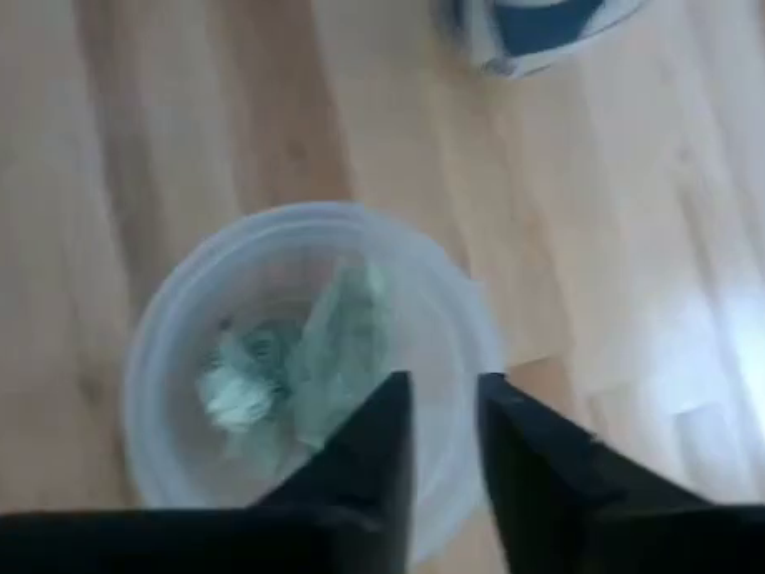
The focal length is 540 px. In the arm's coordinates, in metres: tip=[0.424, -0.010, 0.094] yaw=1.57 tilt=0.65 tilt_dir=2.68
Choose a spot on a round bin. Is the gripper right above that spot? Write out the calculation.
Round bin: at (175, 333)
Spot straight below the gripper: (338, 403)
Offset right in the image ≈ -0.055 m
Offset up in the image ≈ 0.016 m
Image right, in the arm's axes = (cos(yaw), sin(yaw)) = (cos(1.57), sin(1.57)) = (0.001, 1.000)
Image up, in the arm's axes = (-sin(yaw), cos(yaw)) = (-1.000, 0.001)
Move = offset right × image right + offset up × image up = -0.055 × (0.001, 1.000) + 0.016 × (-1.000, 0.001) = (-0.016, -0.055) m
Goal = tip + move = (0.424, -0.010) + (-0.016, -0.055) = (0.408, -0.065) m
Distance to move = √((-0.016)² + (-0.055)²) = 0.057 m
Lined up (within 0.02 m)? 0.057 ≥ 0.02, so no
